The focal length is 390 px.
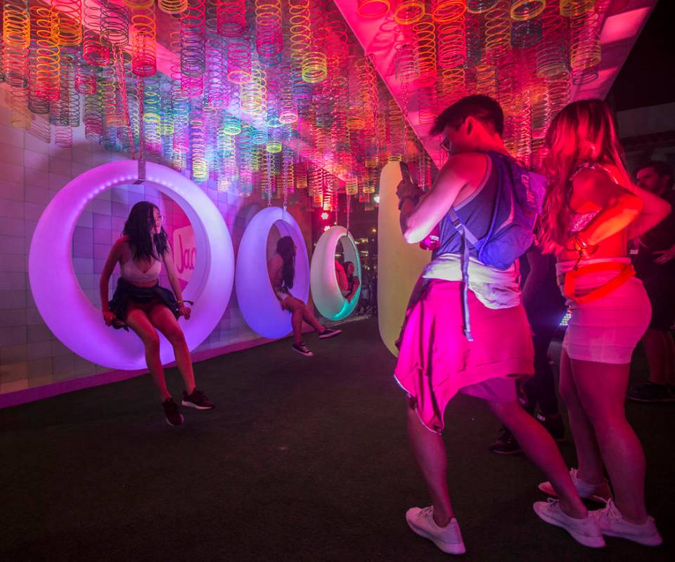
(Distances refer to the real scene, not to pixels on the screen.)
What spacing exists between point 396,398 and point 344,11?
9.94 ft

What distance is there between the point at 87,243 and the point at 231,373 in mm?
1968

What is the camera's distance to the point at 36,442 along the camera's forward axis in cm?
230

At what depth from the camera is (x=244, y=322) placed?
20.3 ft

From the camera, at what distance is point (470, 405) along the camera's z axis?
2838 mm

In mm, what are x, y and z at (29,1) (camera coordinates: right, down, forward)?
(-2239, -2034, 2812)

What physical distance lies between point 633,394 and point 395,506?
2442mm

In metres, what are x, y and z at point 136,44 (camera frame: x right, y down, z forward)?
(-1.23, -1.44, 2.35)

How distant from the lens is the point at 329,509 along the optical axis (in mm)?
1537

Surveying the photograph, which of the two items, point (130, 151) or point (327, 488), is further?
point (130, 151)

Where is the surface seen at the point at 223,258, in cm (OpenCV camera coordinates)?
(-118, -24, 400)

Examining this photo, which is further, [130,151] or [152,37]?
[130,151]

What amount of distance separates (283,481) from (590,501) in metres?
1.31

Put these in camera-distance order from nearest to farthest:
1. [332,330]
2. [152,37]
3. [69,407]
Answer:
[152,37], [69,407], [332,330]

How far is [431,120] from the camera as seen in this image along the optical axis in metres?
3.87

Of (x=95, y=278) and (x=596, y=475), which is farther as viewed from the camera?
(x=95, y=278)

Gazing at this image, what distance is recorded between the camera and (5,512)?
5.10ft

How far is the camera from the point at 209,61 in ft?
9.66

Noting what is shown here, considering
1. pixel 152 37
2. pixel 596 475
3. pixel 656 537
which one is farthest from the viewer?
pixel 152 37

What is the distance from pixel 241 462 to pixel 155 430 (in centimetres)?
84

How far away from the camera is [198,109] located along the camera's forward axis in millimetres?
3789

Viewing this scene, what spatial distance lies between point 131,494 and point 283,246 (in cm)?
426

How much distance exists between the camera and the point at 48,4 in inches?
107
